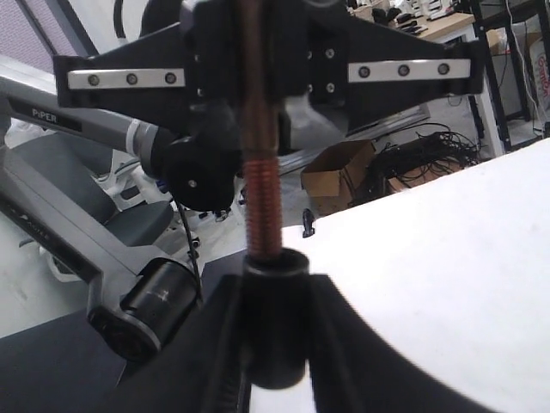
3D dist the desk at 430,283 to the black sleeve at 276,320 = 43.2 cm.
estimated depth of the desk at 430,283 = 49.2 cm.
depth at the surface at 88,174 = 235.8 cm.
